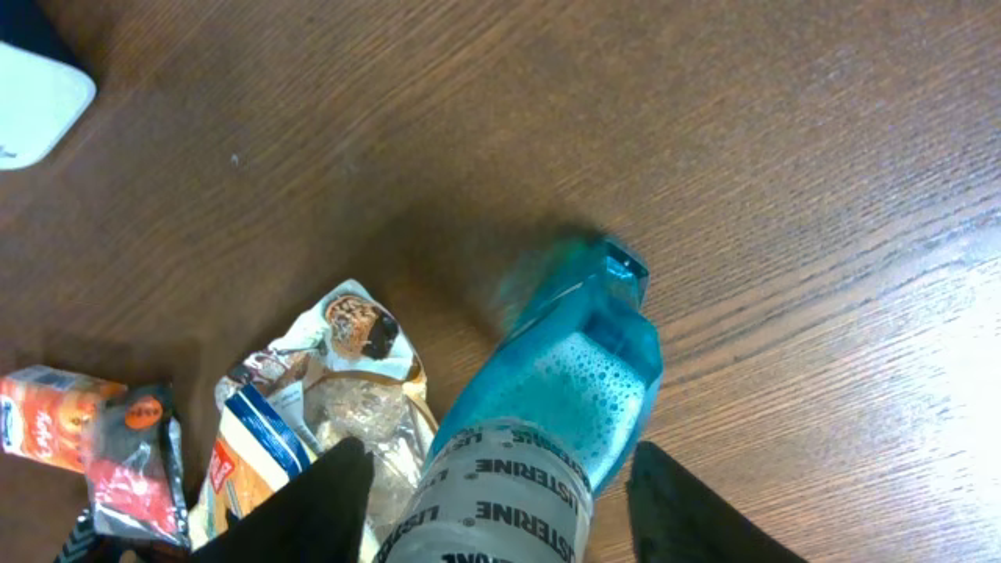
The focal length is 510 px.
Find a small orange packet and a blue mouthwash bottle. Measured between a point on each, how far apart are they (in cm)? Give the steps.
Small orange packet: pixel (50, 398), depth: about 30.5 cm
Blue mouthwash bottle: pixel (543, 423), depth: about 12.0 cm
Difference across the image: about 28.4 cm
Depth difference = 30.5 - 12.0 = 18.5 cm
Distance = sqrt(difference across the image^2 + depth difference^2) = sqrt(28.4^2 + 18.5^2) = 33.9 cm
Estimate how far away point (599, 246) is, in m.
0.225
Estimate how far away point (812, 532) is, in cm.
23.0
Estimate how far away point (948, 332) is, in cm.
20.0
